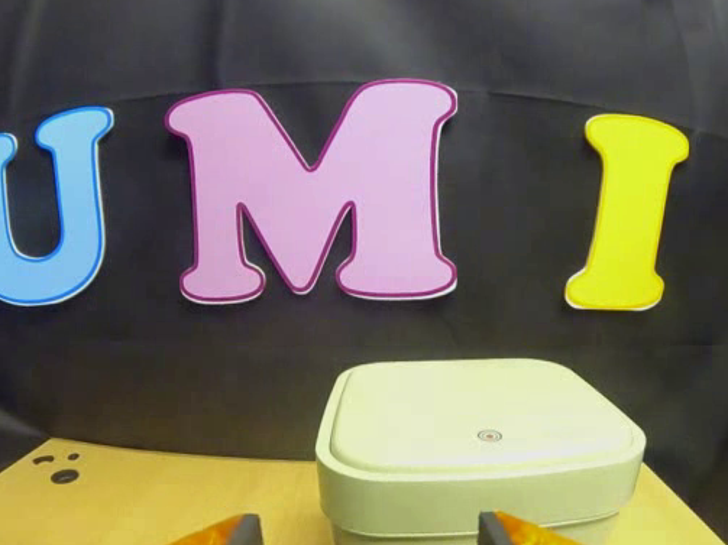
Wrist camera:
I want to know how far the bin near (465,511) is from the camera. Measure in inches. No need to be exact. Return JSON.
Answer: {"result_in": 8}
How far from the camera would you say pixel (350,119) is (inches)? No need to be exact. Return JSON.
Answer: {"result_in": 20}
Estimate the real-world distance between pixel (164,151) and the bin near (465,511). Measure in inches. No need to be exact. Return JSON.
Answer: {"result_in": 21}
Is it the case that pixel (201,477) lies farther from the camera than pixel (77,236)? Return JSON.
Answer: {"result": true}
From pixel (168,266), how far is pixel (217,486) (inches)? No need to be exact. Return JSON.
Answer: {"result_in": 15}
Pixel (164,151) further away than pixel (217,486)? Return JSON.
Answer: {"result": false}
